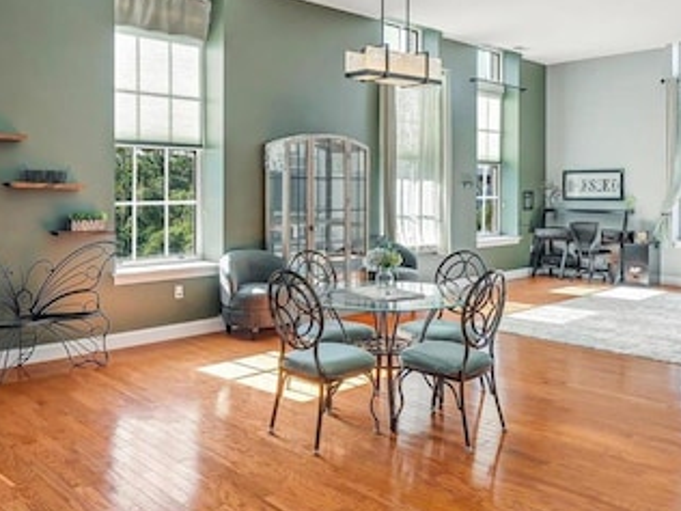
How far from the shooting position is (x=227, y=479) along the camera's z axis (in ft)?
9.96

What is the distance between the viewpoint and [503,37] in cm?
845

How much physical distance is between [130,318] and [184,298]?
0.53 meters

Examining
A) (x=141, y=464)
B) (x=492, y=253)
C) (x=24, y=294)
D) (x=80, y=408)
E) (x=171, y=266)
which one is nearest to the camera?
(x=141, y=464)

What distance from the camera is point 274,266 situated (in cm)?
606

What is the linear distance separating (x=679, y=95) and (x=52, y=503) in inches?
363

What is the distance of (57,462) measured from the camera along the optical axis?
3211 mm

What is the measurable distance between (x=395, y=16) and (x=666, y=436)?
5272 mm

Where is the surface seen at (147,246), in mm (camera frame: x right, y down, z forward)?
(-1764, -94, 5807)

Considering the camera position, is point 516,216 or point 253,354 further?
point 516,216

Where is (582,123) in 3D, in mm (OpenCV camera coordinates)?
(3808, -2100, 10095)

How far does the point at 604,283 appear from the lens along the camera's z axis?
9355 mm

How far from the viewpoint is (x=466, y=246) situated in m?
8.72

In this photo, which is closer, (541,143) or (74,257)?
(74,257)

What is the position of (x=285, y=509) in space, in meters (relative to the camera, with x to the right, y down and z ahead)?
(-0.23, 1.05, 2.77)

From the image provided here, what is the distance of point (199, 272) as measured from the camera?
5.87 m

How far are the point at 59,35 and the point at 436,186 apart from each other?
4.86 metres

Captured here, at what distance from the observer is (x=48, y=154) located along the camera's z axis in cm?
490

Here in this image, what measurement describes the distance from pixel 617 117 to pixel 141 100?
7267 mm

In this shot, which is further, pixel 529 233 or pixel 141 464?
pixel 529 233

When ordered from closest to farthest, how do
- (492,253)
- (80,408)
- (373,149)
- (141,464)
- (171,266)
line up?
(141,464), (80,408), (171,266), (373,149), (492,253)

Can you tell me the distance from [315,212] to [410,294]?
2681mm

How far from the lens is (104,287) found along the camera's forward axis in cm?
528
